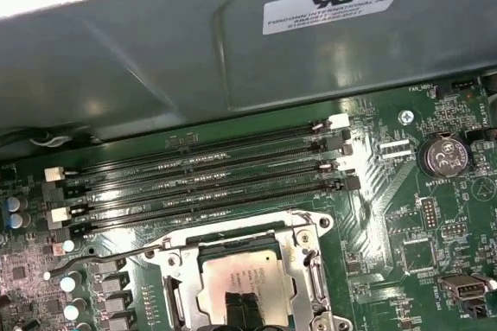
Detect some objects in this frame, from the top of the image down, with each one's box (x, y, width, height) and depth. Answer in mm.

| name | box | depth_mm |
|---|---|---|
| black RAM slot | [82, 125, 230, 50] | 179 |
| black RAM slot | [91, 176, 269, 57] | 162 |
| cylindrical capacitor | [5, 196, 23, 17] | 180 |
| cylindrical capacitor | [9, 212, 22, 17] | 180 |
| cylindrical capacitor | [61, 239, 15, 14] | 178 |
| cylindrical capacitor | [60, 271, 22, 22] | 178 |
| cylindrical capacitor | [64, 298, 22, 23] | 177 |

